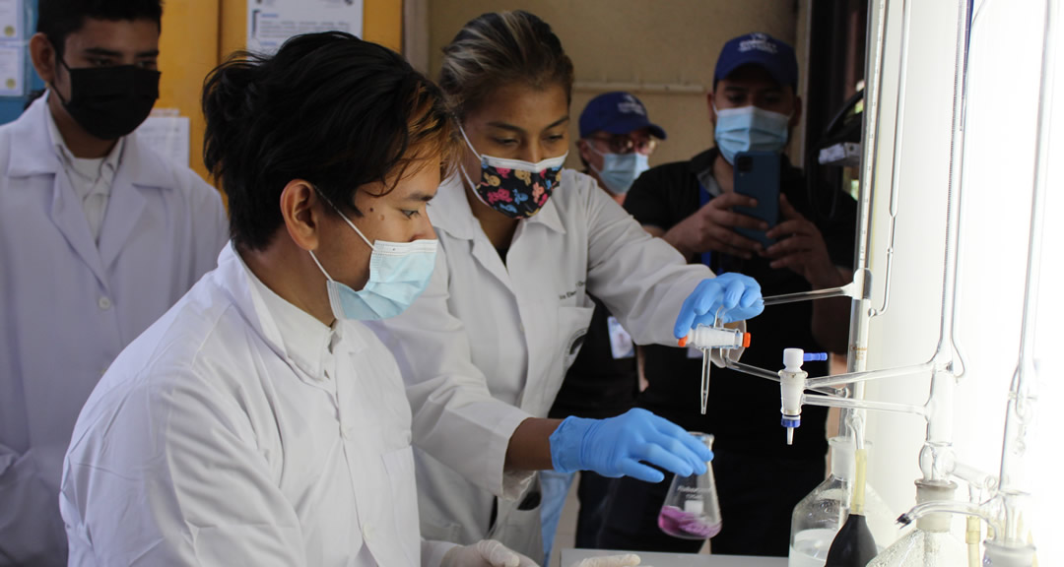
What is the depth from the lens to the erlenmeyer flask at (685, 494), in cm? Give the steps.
Opposite edges: (691, 432), (691, 540)
True size across the view ≈ 18.8 cm
Apparent size = 540 - 432 = 108 px
Focal length ≈ 820 px
Depth = focal length × true size / apparent size = 820 × 18.8 / 108 = 142.7 cm
